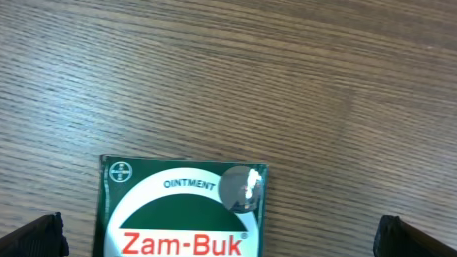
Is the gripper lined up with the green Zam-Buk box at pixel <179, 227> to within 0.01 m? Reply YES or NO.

NO

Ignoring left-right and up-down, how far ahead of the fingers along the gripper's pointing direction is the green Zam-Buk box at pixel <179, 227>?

0.7 in forward.

